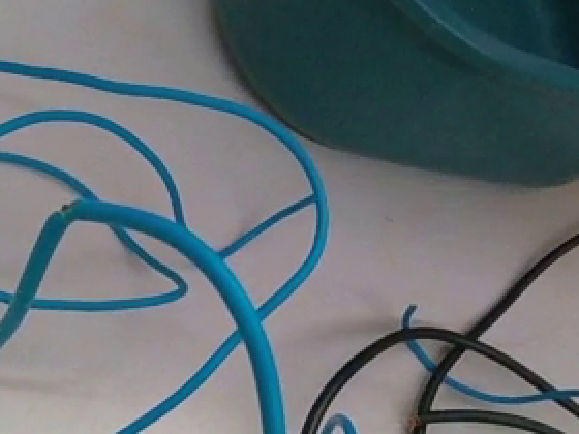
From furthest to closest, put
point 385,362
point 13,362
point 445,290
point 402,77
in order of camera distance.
point 445,290
point 385,362
point 402,77
point 13,362

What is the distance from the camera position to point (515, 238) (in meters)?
0.25

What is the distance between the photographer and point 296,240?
0.21 m

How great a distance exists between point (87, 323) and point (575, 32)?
21.0cm

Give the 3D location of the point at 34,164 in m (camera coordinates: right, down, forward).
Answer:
(-0.055, -0.011, 0.176)

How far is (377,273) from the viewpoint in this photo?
0.708ft

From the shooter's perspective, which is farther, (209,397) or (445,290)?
(445,290)

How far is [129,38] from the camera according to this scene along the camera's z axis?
20.5cm

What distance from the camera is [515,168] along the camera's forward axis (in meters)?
0.23

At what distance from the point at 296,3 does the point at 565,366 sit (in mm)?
134

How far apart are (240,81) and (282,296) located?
0.199ft

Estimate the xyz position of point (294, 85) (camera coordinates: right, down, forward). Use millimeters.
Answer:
(1, -32, 203)

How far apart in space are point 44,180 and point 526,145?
123 mm

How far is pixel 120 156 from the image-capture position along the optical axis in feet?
0.62

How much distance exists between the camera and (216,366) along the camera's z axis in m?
0.18

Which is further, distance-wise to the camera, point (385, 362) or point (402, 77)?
point (385, 362)

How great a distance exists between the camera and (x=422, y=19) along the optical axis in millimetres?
165

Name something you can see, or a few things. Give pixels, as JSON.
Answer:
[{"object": "blue cable", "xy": [236, 327]}]
